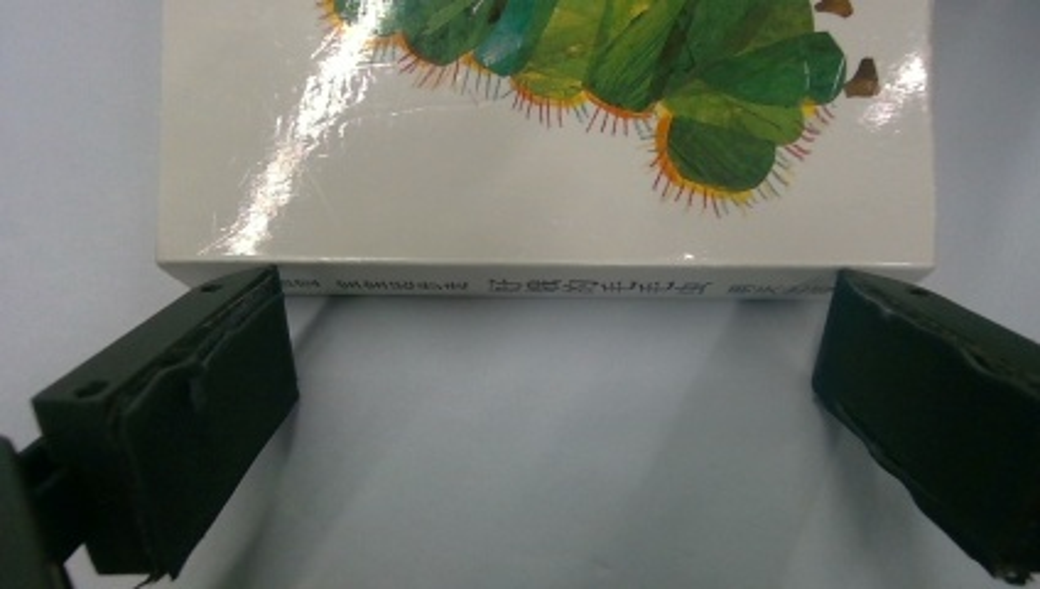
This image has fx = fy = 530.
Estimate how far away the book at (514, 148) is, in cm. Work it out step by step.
Real span ≈ 12.7 cm
Endpoints: (163, 148), (930, 148)
Span in the image = 930 − 163 = 767 px
Distance = focal length × real span / span in the image = 530 × 12.7 / 767 = 8.8 cm
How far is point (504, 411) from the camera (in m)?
0.099
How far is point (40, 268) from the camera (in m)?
0.106
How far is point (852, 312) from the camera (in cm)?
7.8
